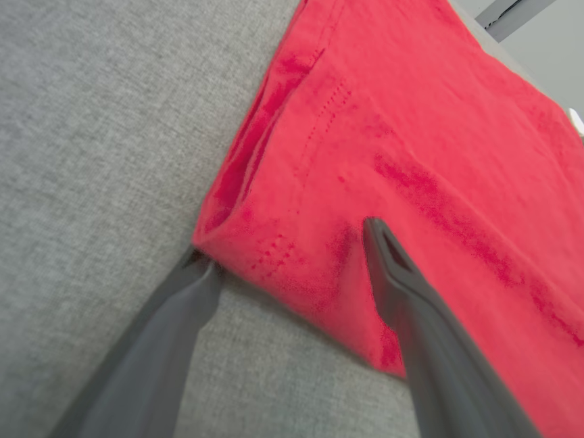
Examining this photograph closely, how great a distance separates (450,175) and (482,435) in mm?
125

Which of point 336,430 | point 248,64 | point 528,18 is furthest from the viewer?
point 528,18

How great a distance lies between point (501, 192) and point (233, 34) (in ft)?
0.502

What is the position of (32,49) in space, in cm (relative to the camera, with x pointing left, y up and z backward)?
(7.1, 4.6, -8.4)

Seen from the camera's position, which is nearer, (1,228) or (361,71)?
(1,228)

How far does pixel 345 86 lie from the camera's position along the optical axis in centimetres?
13.1

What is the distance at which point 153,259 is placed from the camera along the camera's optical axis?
8.5 cm

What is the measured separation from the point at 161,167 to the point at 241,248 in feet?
0.107

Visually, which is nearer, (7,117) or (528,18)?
(7,117)

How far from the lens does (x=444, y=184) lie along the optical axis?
143 millimetres

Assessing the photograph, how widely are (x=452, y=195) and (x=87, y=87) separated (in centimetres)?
14.0

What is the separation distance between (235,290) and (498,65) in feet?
0.827

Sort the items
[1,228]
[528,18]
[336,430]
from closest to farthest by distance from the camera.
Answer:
[1,228]
[336,430]
[528,18]

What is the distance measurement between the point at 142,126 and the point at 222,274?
0.158 ft

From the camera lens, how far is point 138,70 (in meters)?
0.097

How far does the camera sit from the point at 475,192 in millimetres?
162

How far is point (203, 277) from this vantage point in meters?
0.081

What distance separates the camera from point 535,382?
0.450ft

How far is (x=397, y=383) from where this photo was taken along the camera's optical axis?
0.111 metres

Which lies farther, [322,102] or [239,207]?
[322,102]

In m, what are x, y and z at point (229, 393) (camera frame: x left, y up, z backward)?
(0.016, -0.046, -0.086)

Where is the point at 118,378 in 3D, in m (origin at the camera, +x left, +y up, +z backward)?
(0.031, -0.029, -0.059)

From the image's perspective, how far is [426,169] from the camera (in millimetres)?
140
